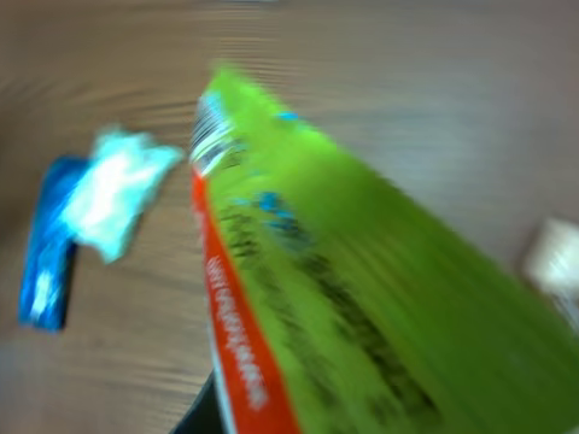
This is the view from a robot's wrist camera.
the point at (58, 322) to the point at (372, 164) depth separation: 71 millimetres.
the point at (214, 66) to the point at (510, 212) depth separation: 61 millimetres.
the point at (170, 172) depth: 400 millimetres.
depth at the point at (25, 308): 420 millimetres.
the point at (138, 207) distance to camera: 390 millimetres.
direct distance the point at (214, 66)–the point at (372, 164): 185 millimetres.
